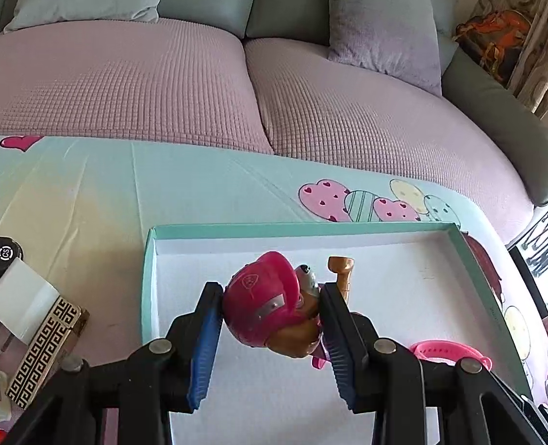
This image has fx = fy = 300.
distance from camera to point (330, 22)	627 millimeters
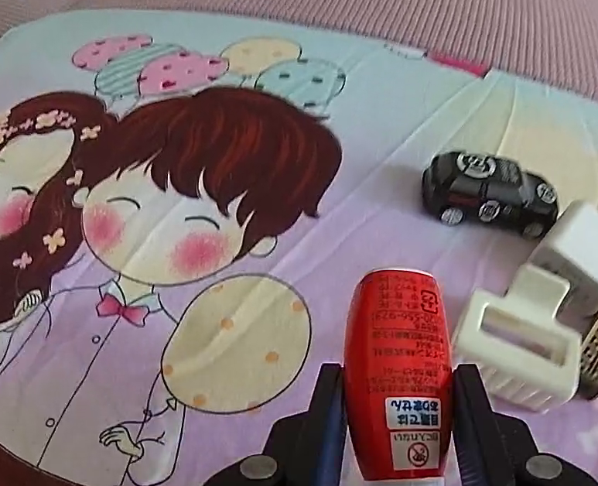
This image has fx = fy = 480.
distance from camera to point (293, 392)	180 millimeters
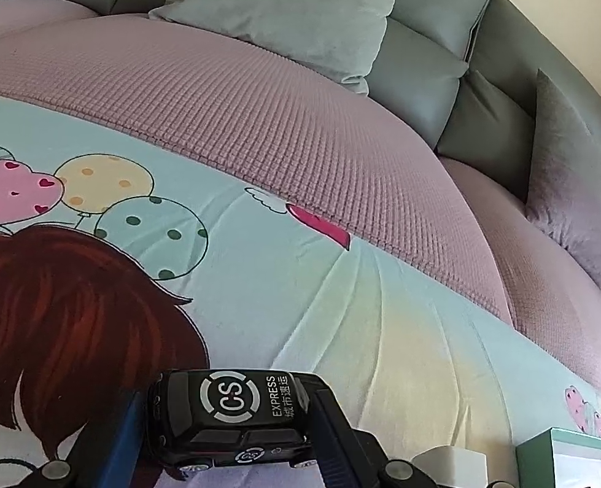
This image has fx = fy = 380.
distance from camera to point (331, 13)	589 millimeters
